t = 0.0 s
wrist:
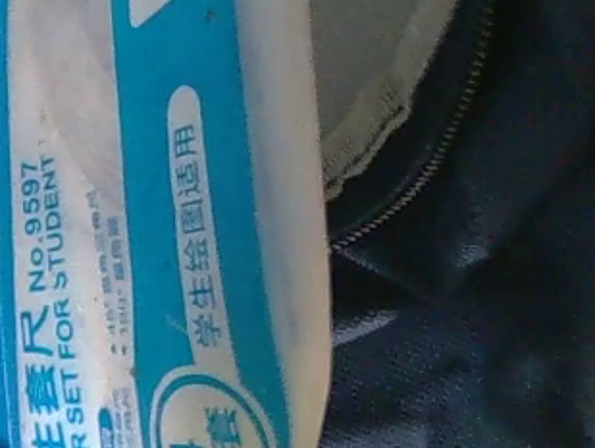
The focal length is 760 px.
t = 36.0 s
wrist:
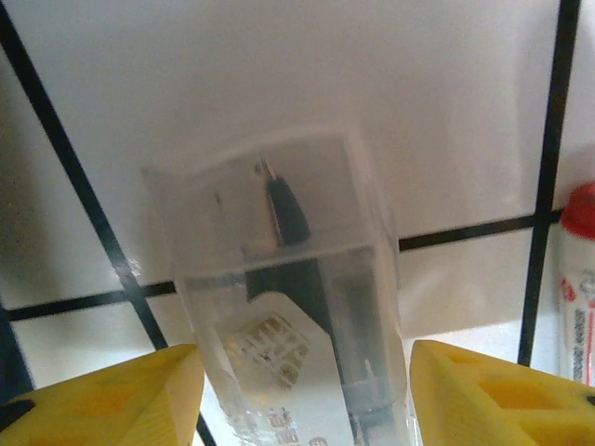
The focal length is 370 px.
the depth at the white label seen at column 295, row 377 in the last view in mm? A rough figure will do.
85

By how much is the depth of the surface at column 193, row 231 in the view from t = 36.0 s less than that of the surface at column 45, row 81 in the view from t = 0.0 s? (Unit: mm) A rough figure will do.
36

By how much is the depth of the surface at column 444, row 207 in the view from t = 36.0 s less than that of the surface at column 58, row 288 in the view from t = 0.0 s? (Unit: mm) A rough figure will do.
33

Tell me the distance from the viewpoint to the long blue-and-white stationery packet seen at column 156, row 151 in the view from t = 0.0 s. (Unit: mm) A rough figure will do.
88

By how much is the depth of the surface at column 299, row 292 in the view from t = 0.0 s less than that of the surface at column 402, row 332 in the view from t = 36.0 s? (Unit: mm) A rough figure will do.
25

